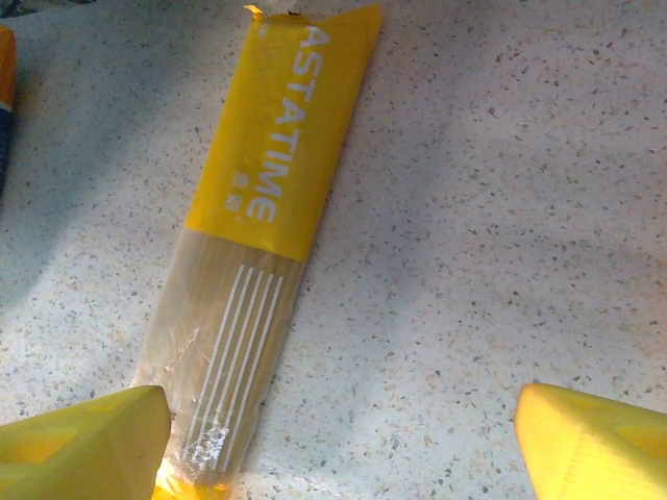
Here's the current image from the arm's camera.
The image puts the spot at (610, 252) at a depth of 0.196 metres.
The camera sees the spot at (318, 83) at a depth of 0.225 metres.
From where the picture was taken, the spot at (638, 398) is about 0.184 metres away.
